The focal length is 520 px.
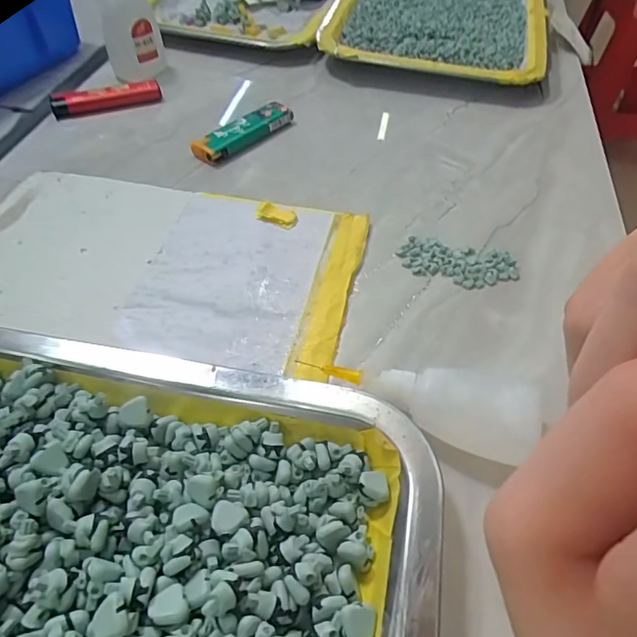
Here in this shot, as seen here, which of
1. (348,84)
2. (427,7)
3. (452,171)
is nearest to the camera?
(452,171)

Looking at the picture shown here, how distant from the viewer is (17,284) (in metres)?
0.28

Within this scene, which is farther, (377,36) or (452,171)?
(377,36)

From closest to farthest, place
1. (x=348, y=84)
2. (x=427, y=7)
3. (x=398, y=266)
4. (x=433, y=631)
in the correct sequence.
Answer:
(x=433, y=631), (x=398, y=266), (x=348, y=84), (x=427, y=7)

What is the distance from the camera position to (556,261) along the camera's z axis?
0.971 feet

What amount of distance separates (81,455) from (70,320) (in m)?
0.09

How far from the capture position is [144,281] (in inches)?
10.75

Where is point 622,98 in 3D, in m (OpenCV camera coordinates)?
(1.132, -0.818, 1.929)

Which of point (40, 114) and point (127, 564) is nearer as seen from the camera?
point (127, 564)

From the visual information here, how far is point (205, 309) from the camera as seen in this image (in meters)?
0.26

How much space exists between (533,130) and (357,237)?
190 millimetres

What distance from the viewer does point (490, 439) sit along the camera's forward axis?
20.6 cm

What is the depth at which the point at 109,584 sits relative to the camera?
0.533 feet

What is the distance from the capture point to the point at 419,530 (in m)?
0.18

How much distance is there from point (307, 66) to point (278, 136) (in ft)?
0.40

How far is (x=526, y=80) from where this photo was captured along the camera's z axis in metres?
0.41

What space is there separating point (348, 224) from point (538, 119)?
208 millimetres

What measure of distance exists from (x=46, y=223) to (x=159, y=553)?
22.1 cm

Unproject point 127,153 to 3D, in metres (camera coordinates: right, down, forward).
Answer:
(-0.133, -0.114, 0.359)

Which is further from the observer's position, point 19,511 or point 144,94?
point 144,94

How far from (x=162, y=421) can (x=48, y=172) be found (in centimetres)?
22.4

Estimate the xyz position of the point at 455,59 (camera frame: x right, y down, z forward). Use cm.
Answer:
(11.7, -22.0, 44.1)

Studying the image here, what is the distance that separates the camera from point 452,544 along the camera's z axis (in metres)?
0.19
